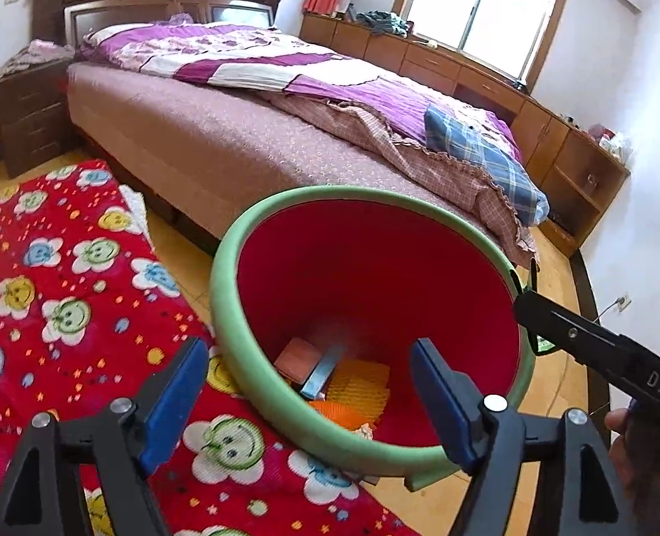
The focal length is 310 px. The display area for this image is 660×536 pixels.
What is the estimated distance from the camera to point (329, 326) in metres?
0.382

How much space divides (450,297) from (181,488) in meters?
0.282

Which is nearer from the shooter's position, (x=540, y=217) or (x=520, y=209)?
(x=520, y=209)

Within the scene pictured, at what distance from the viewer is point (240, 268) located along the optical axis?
0.634 ft

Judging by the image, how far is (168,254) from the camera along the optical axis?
2.853 ft

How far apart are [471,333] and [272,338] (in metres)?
0.222

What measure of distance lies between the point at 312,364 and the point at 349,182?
1.155ft

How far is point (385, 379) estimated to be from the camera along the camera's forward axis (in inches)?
15.50

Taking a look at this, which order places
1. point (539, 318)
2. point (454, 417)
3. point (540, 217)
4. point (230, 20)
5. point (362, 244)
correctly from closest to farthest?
point (454, 417), point (539, 318), point (362, 244), point (540, 217), point (230, 20)

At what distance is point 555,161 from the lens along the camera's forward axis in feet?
5.971

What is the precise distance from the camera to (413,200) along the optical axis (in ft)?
0.961

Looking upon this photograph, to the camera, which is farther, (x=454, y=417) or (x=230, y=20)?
(x=230, y=20)

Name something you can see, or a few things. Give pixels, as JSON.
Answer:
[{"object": "rug", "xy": [36, 288]}]

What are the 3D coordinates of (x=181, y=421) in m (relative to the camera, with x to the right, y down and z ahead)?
(-0.044, 0.047, 0.078)

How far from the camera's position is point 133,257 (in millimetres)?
185

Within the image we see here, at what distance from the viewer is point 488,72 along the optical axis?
225.3 cm

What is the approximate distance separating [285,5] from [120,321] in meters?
3.195

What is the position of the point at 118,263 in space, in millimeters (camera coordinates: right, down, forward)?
(-142, -2, 176)
